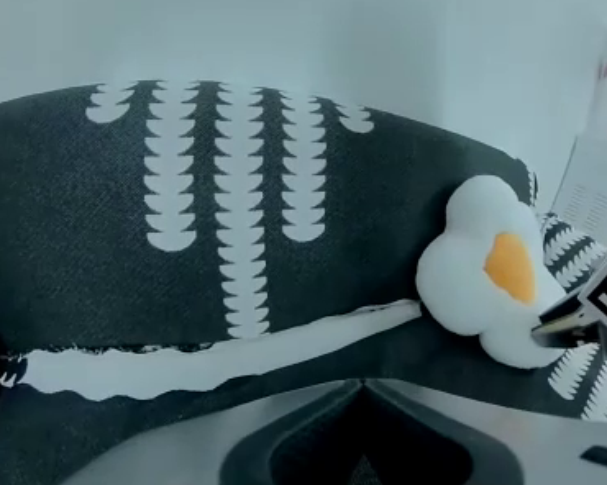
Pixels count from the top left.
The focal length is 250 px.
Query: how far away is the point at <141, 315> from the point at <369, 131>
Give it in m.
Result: 0.324 meters
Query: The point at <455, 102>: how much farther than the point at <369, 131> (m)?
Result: 0.067 meters
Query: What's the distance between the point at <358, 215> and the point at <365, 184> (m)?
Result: 0.038 meters
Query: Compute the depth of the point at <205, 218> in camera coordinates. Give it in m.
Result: 0.242 meters
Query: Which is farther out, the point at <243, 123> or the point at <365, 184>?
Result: the point at <365, 184>
